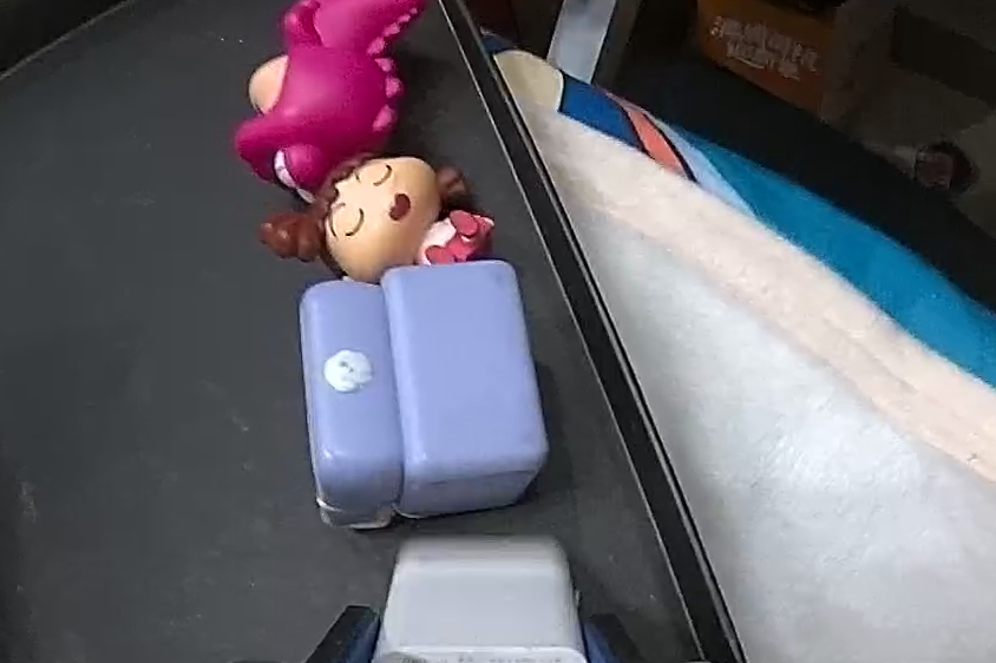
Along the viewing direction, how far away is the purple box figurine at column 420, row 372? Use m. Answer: The depth is 0.159 metres.
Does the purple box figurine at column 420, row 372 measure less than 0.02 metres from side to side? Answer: No.
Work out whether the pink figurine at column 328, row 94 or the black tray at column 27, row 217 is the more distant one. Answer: The black tray lies farther out.
